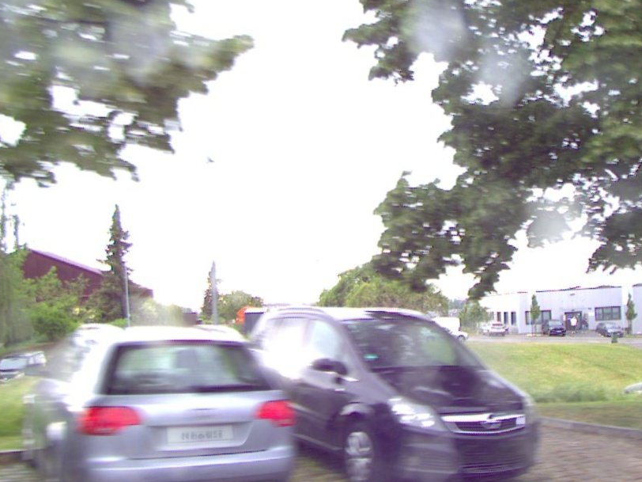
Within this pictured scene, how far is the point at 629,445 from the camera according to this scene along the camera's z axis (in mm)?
8620

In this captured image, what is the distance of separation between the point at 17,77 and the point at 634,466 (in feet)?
21.0

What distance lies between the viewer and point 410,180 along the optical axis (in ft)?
40.3

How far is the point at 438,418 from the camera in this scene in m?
6.49

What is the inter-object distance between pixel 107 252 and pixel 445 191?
67.0m

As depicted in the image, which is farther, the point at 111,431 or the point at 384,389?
the point at 384,389

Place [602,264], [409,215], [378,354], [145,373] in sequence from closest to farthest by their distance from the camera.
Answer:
1. [145,373]
2. [378,354]
3. [409,215]
4. [602,264]

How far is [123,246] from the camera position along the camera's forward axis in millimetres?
76303

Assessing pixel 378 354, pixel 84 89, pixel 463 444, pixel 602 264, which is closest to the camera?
pixel 84 89

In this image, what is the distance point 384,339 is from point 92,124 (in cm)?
461

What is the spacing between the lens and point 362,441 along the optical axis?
21.8ft

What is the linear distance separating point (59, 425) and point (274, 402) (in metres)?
1.46

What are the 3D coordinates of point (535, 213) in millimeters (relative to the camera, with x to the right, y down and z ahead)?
(2968, -368, 10653)

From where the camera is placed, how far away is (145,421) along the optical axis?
519 centimetres

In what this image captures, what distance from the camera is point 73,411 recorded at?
17.1 ft

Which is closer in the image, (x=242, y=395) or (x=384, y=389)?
(x=242, y=395)

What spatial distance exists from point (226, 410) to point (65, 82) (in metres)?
2.25

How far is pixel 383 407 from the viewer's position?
256 inches

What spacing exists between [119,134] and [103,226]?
71285 millimetres

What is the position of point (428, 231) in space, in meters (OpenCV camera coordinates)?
(1.54, -0.12, 11.00)

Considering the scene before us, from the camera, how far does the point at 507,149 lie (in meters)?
11.5

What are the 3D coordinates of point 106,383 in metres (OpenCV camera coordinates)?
(-1.40, 0.90, 5.13)

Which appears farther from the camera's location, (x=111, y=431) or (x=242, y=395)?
(x=242, y=395)
